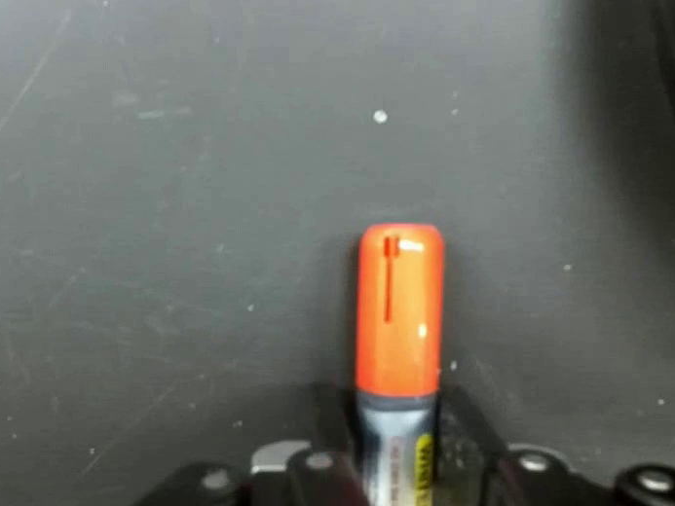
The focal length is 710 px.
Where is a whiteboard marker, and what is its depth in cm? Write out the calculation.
Position in the image: (397, 356)
Endpoints: (357, 400), (436, 403)
Size in pixels = √((436 - 357)² + (403 - 400)²) = 79 px
True size ≈ 1.7 cm
Depth = focal length × true size / size in pixels = 710 × 1.7 / 79 = 15.3 cm
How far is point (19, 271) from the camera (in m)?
0.171
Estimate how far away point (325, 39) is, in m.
0.155
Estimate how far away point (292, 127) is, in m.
0.160
